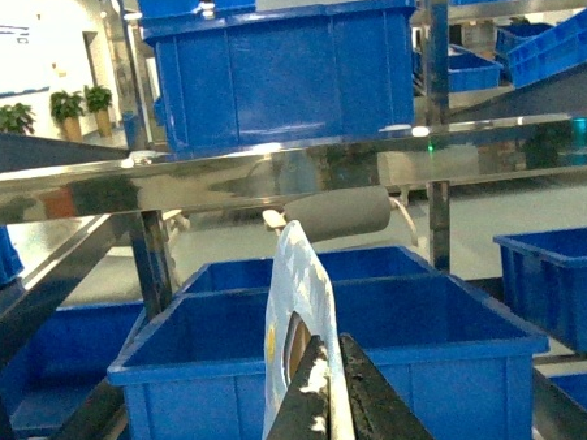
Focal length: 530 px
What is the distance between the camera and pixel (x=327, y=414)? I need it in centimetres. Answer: 8.1
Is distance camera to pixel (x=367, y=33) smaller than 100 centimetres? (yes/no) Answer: yes
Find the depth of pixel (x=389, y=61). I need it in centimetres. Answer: 67.6
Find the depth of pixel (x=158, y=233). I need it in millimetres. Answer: 1159
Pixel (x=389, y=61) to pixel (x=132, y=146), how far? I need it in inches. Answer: 24.3
